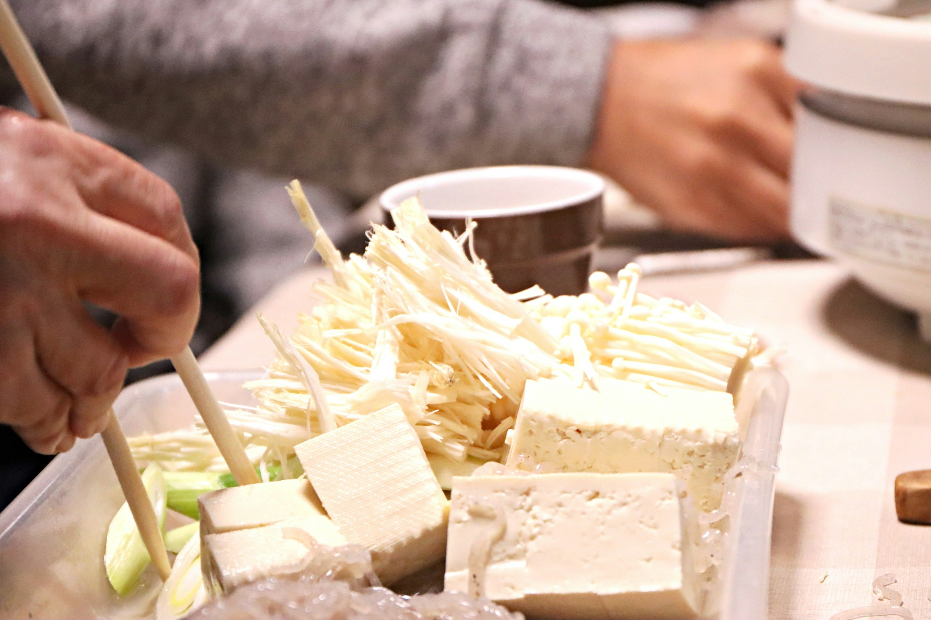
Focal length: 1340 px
Prompt: how far away is the firm tofu slice at (575, 545) from the camera in this shot
Response: 313 mm

Prompt: Compute the depth of the green onion piece at (129, 538) in camera coordinates.
Response: 361 mm

Prompt: For this photo, is the surface at (713, 344) or the stack of tofu pieces at (513, 512) closer to the camera?
Response: the stack of tofu pieces at (513, 512)

Prompt: Between the pile of enoki mushrooms and the brown ceramic cup, which is at greater depth?
Response: the brown ceramic cup

Prompt: what depth is the wooden chopstick at (135, 489) at
Response: 353 mm

Prompt: Which of these two is further from the camera: the surface at (42, 280), the surface at (477, 342)?
Response: the surface at (477, 342)

